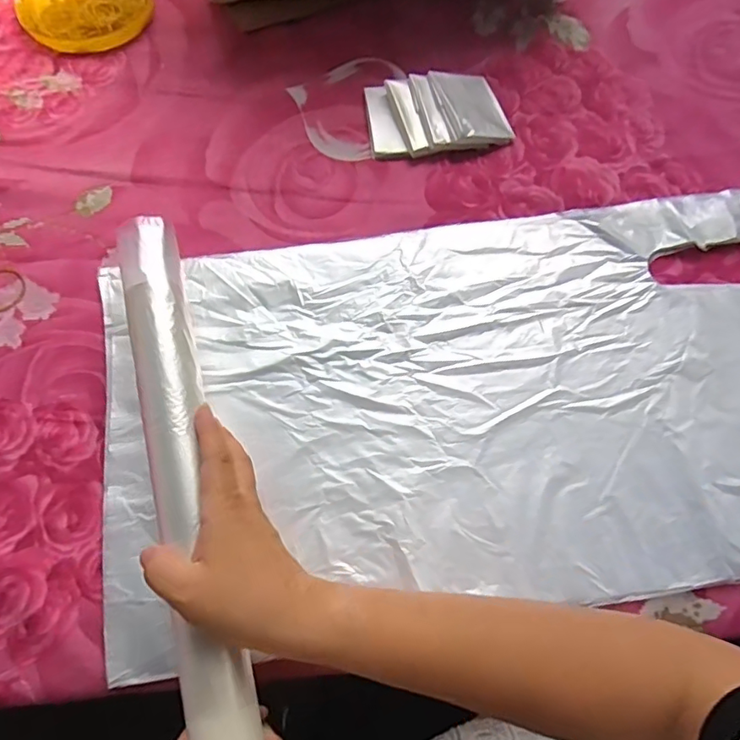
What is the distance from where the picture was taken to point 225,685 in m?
0.30

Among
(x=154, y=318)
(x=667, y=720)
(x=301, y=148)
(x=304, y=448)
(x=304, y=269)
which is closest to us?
(x=667, y=720)

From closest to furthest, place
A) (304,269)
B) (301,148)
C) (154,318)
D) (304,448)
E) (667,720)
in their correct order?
1. (667,720)
2. (154,318)
3. (304,448)
4. (304,269)
5. (301,148)

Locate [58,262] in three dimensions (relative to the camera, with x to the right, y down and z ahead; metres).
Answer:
(-0.265, -0.092, 0.452)

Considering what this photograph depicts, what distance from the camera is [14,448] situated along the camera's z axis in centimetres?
39.8

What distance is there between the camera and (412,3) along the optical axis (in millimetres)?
555

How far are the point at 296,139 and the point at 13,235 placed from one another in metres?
0.27

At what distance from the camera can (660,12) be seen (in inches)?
21.92

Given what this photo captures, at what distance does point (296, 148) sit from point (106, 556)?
1.256 feet

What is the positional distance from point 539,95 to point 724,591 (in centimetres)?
46.1

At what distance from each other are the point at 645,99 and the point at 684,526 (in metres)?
0.40

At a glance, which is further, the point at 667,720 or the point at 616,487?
the point at 616,487

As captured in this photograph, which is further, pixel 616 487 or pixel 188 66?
pixel 188 66

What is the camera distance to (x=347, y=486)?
15.41 inches

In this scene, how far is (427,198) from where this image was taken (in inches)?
18.88

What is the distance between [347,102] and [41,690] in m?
0.54

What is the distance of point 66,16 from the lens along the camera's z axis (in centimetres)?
53.4

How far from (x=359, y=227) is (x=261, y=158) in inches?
4.73

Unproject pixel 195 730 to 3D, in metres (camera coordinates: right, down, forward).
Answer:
(-0.096, 0.198, 0.291)

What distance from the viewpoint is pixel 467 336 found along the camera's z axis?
1.417 feet

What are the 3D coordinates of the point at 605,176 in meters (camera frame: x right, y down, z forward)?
(0.218, -0.179, 0.490)

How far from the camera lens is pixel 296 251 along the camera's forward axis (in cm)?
45.5

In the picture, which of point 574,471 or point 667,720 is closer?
point 667,720
